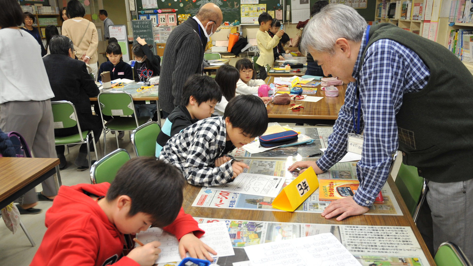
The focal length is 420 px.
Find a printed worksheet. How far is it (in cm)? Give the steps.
Location: (172, 242)
Edges: (138, 239), (229, 239)
Size in the image = 229 - 138 = 91 px
Real size ≈ 28.4 cm
Distance from the camera = focal length · real size / size in the image = 420 · 28.4 / 91 = 131.1 cm
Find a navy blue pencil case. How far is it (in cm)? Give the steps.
Location: (278, 139)
Edges: (260, 142), (298, 134)
Size in the image = √((298 - 260)² + (142 - 134)²) = 39 px
Real size ≈ 19.2 cm
Distance from the camera = focal length · real size / size in the image = 420 · 19.2 / 39 = 206.8 cm
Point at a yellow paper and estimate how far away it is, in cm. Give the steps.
Location: (296, 191)
Edges: (276, 208), (315, 174)
Size in the image = √((315 - 276)² + (208 - 174)²) = 52 px
Real size ≈ 18.4 cm
Distance from the camera = focal length · real size / size in the image = 420 · 18.4 / 52 = 148.6 cm
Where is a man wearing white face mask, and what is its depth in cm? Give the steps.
Location: (186, 54)
Edges: (164, 116), (210, 3)
Size in the image = √((210 - 164)² + (116 - 3)²) = 122 px
Real size ≈ 77.1 cm
Distance from the camera = focal length · real size / size in the image = 420 · 77.1 / 122 = 265.4 cm
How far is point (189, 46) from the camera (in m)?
2.565
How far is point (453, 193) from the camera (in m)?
1.426
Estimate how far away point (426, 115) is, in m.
1.346
